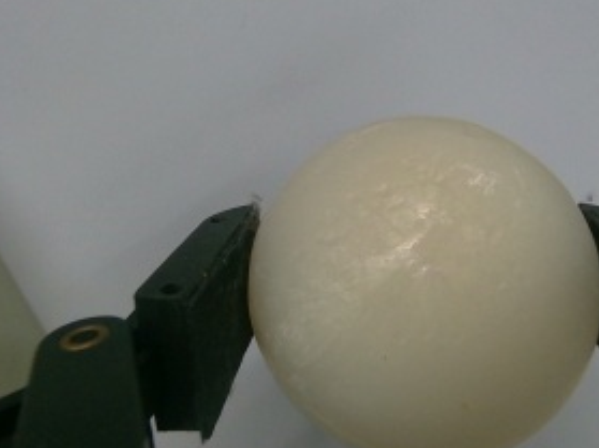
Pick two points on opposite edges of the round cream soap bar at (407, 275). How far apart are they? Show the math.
Real size ≈ 5.9 cm
Edge pixels: (288, 185), (565, 396)
Apparent size = sqrt((565 - 288)^2 + (396 - 185)^2) = 348 px
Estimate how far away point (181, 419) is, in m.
0.069
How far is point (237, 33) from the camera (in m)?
0.201
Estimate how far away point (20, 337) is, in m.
0.137
